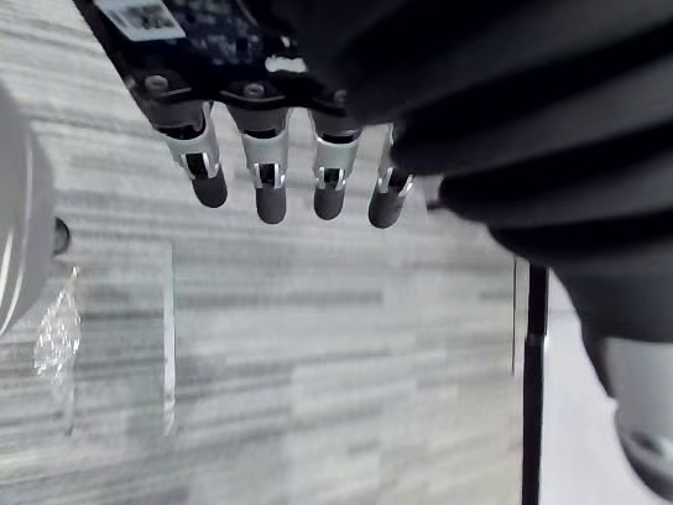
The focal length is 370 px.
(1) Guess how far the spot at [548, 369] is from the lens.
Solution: Roughly 108 centimetres.
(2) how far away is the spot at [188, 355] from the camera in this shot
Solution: Roughly 59 centimetres.
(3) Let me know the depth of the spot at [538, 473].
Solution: Roughly 107 centimetres.
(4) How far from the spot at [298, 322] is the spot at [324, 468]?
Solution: Roughly 30 centimetres.
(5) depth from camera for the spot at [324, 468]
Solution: Roughly 72 centimetres.
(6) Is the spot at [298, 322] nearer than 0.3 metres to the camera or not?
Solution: No.
